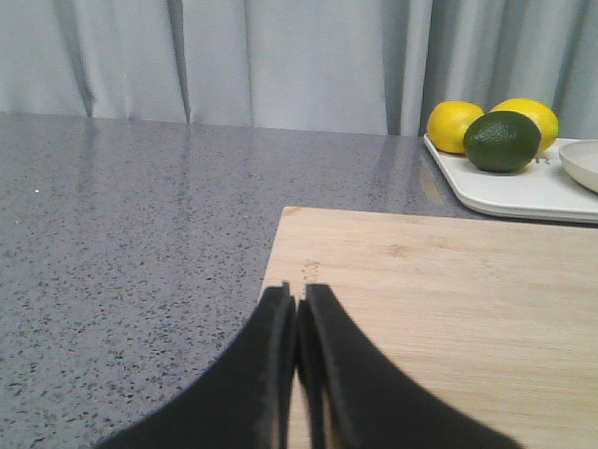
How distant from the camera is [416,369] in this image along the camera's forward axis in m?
0.221

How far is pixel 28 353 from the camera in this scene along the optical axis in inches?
9.43

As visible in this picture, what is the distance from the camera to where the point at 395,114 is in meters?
0.696

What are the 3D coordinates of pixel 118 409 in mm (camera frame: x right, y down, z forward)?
(-75, 77, 210)

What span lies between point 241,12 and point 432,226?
41.1 centimetres

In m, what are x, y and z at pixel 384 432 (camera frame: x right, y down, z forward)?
(0.011, 0.026, 0.063)

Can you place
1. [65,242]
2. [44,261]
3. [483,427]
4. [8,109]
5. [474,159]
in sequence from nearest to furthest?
[483,427] → [44,261] → [65,242] → [474,159] → [8,109]

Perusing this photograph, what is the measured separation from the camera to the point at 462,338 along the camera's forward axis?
24.3 cm

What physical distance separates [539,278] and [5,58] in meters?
0.693

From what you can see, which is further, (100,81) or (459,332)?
(100,81)

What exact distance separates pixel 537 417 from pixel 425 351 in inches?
2.01

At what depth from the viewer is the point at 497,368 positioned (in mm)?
225

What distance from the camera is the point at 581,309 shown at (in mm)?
271

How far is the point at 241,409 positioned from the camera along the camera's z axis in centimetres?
6.8

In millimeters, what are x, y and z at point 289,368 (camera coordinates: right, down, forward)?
(-2, 29, 101)

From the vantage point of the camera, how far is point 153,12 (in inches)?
24.32

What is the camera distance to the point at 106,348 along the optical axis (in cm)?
24.5

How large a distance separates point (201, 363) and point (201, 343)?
0.016 m

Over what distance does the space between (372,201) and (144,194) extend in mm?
204

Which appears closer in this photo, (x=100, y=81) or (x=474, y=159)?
(x=474, y=159)

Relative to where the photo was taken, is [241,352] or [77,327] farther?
[77,327]

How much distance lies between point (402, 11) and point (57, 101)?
486 millimetres

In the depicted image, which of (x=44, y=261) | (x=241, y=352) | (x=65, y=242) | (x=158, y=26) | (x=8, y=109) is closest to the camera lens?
(x=241, y=352)
